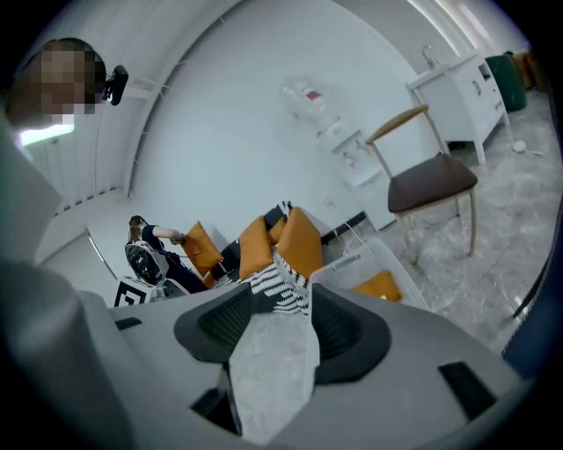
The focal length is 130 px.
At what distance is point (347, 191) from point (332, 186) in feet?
0.488

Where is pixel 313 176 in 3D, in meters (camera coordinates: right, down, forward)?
(0.259, -0.375, 1.095)

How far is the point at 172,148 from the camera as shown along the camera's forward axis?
1182mm

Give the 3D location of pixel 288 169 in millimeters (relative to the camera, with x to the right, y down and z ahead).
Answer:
(49, -438, 1105)

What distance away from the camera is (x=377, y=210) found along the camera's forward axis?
0.854 metres

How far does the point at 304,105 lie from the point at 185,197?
1596 millimetres

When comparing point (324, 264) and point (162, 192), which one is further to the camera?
point (162, 192)

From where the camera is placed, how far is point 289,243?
2.468ft

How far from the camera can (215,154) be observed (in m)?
1.148

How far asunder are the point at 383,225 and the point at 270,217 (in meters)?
0.975

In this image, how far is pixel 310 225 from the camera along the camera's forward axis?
1179 millimetres

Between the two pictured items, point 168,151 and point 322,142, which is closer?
point 322,142

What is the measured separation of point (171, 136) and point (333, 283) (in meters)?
2.125

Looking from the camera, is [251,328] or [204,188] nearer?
[251,328]

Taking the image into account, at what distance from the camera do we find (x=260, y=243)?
107.1 centimetres

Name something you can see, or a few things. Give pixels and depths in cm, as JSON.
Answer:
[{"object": "sofa", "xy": [280, 282], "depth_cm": 76.3}]

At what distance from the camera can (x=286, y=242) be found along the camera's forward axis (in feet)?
2.435

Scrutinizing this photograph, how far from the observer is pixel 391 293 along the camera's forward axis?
0.481 metres
